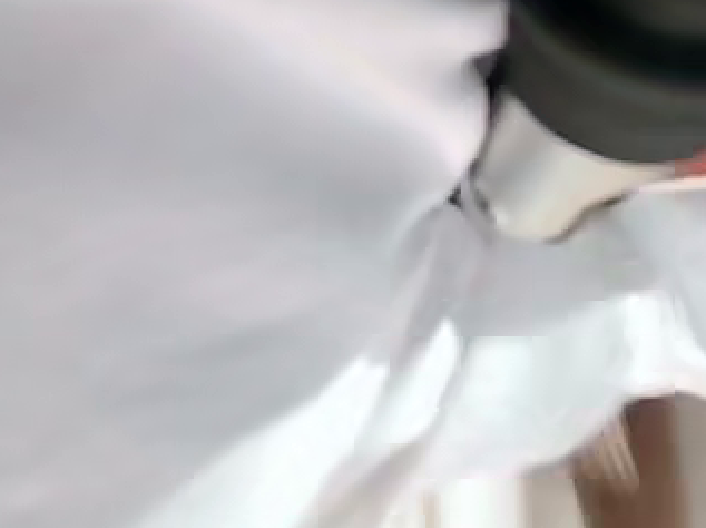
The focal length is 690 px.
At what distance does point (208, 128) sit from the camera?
0.242ft

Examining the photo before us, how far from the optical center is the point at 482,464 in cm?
12.1

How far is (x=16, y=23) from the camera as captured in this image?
6.3 cm

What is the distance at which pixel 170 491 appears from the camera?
8.5 cm

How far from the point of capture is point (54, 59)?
0.07 meters

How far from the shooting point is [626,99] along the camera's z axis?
71mm

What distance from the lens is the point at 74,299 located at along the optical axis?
76mm

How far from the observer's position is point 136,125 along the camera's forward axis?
0.07m

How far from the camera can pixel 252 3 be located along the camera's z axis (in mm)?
70
